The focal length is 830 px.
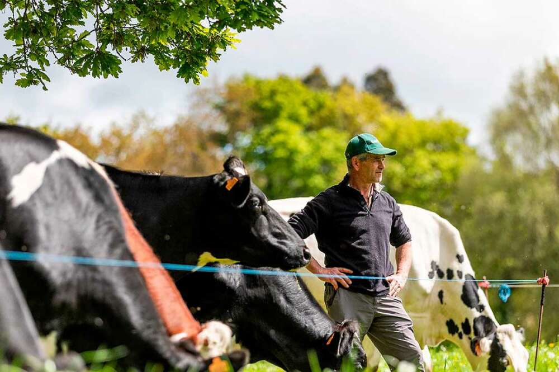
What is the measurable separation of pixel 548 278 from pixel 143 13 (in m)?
4.93

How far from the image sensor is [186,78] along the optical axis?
9.08m

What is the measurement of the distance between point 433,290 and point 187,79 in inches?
165

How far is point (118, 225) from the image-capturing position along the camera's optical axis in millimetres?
4227

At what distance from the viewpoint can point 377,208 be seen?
7188mm

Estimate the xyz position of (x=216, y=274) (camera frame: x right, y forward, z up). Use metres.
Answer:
(-0.57, 7.41, -0.79)

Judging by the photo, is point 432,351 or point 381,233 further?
point 432,351

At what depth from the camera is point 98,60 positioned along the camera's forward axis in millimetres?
9023

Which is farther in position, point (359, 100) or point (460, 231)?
point (359, 100)

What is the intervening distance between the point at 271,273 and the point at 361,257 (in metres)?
0.81

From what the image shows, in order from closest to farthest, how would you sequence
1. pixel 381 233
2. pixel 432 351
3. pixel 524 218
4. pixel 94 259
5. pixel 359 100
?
pixel 94 259 → pixel 381 233 → pixel 432 351 → pixel 524 218 → pixel 359 100

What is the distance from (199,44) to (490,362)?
4.87 meters

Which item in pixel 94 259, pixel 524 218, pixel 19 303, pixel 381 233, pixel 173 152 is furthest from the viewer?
pixel 173 152

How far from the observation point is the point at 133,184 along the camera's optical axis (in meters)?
6.87

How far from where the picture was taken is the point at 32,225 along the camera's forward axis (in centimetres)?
417

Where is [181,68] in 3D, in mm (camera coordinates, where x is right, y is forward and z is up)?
(-1059, 9023, 1274)

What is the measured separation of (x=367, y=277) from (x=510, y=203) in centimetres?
2830

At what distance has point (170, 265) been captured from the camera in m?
5.91

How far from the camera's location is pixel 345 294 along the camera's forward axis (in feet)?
23.2

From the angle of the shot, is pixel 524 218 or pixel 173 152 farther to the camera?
pixel 173 152

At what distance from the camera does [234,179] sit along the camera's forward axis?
6844 millimetres

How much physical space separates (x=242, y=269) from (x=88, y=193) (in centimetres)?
342

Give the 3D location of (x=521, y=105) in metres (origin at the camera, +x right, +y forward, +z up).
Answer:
(10.58, 36.38, 3.52)
